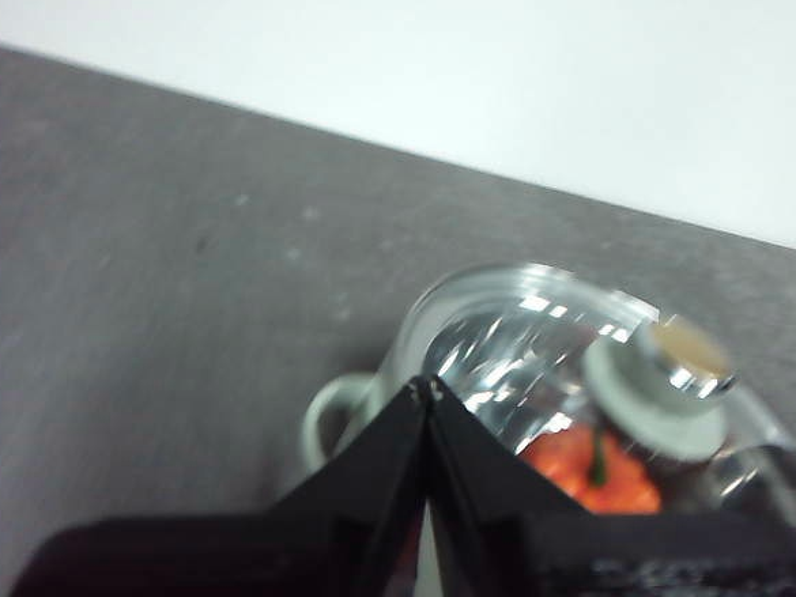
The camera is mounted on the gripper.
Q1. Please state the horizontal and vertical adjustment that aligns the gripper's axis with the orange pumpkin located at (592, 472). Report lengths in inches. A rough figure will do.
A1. The gripper should go 3 in right and 5 in down.

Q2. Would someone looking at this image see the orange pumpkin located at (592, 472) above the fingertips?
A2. No.

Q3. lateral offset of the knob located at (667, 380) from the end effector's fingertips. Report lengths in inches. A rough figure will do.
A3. About 4 in right, I think.

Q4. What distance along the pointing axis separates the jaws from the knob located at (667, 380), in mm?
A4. Roughly 119 mm.

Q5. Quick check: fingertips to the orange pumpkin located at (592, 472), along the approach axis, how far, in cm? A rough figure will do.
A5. About 14 cm, forward only.

